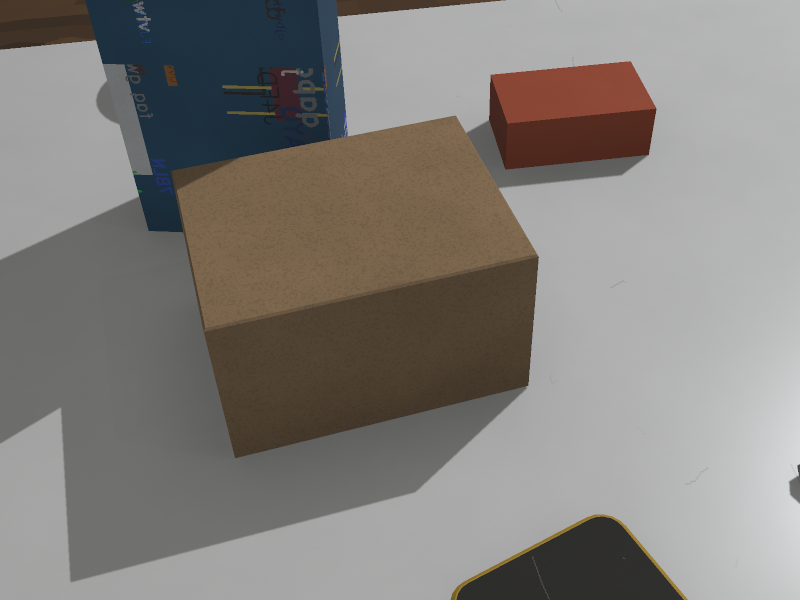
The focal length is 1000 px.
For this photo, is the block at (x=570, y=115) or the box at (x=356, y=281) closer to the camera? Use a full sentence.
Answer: Comparing the block at (x=570, y=115) and the box at (x=356, y=281), the smaller distance from the camera belongs to the box.
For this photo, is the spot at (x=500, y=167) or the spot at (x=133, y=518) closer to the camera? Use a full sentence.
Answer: Comparing the spot at (x=500, y=167) and the spot at (x=133, y=518), the smaller distance from the camera belongs to the spot at (x=133, y=518).
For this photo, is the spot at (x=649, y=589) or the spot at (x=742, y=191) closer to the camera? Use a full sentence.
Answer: Comparing the spot at (x=649, y=589) and the spot at (x=742, y=191), the smaller distance from the camera belongs to the spot at (x=649, y=589).
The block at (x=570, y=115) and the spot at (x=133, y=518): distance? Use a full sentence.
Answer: In the real scene, the block at (x=570, y=115) and the spot at (x=133, y=518) are separated by 10.7 in, point to point.
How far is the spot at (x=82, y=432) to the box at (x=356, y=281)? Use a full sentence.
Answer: Between the spot at (x=82, y=432) and the box at (x=356, y=281), the distance is 5.2 in.
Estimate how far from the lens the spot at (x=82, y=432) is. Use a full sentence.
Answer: The spot at (x=82, y=432) lies at roughly 15.3 in from the camera.
